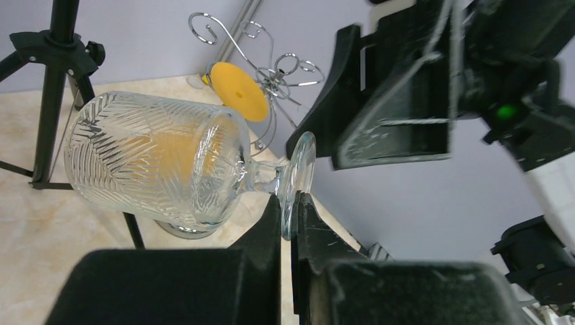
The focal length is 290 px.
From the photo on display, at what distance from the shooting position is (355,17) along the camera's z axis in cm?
71.3

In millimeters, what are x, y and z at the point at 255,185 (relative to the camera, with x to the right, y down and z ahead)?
(-19, 12, 150)

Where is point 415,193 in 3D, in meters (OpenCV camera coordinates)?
(0.328, 0.082, 0.775)

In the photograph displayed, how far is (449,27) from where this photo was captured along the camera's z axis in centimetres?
17.2

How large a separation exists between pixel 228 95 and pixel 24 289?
36.2 centimetres

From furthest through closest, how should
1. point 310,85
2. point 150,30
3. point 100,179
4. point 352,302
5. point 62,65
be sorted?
1. point 310,85
2. point 150,30
3. point 62,65
4. point 100,179
5. point 352,302

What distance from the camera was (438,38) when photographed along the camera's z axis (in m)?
0.173

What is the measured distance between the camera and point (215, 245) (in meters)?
0.564

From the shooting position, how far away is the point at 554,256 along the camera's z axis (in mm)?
383

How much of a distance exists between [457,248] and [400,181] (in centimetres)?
23.3

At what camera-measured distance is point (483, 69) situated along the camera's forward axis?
230mm

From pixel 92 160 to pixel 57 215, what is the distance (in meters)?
0.409

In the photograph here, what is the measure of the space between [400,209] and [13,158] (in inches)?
32.55

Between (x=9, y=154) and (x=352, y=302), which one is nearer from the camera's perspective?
(x=352, y=302)

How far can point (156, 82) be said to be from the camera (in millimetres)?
760

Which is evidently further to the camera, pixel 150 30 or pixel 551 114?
pixel 150 30

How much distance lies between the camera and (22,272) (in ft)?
1.229

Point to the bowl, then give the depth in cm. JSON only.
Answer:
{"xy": [149, 159], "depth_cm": 12.9}

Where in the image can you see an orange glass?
[236, 91]
